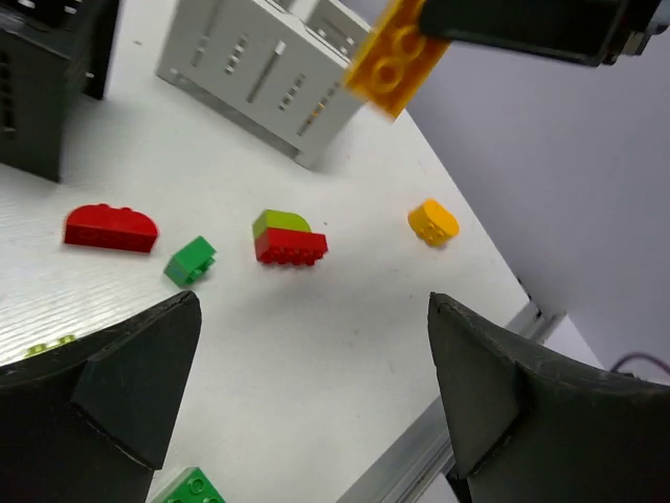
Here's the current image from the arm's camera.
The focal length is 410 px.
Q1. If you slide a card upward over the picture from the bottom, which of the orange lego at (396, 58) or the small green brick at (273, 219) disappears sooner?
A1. The small green brick.

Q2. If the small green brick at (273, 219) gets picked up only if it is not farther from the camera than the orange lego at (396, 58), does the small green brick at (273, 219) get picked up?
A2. No.

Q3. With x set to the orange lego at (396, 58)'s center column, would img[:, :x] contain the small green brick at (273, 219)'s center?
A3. Yes.

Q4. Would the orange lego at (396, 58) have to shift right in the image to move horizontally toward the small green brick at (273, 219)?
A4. No.

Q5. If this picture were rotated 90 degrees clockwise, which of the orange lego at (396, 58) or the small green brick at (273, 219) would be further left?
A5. The small green brick.

